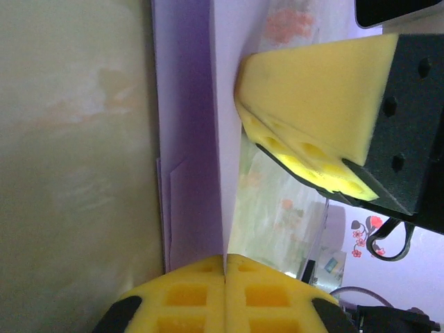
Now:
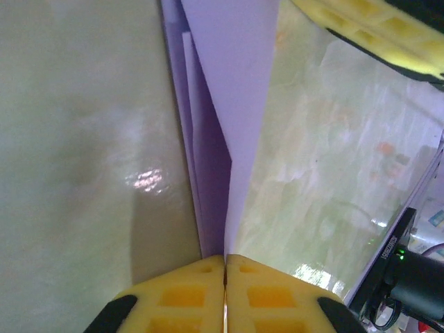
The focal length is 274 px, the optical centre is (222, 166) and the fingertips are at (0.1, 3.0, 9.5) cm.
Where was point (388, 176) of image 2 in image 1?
[290, 227]
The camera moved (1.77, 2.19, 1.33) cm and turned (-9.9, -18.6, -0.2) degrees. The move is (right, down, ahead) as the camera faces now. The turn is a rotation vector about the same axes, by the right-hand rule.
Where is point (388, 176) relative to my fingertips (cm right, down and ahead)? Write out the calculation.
In image 1: (290, 227)
Lens distortion: small
Without the rotation = (290, 227) rotated by (9.9, 18.6, 0.2) degrees = (393, 184)
Shift in y = 184 - 176 = 8 px, too small to triangulate
Depth ≈ 24.9 cm
Right of the camera ≈ 15.4 cm
Down from the camera ≈ 0.9 cm
From the fingertips = (right, down, depth) - fingertips = (15.4, 0.9, 24.9) - (0.1, 3.0, 9.5) = (15.3, -2.1, 15.4) cm
Between the fingers? no
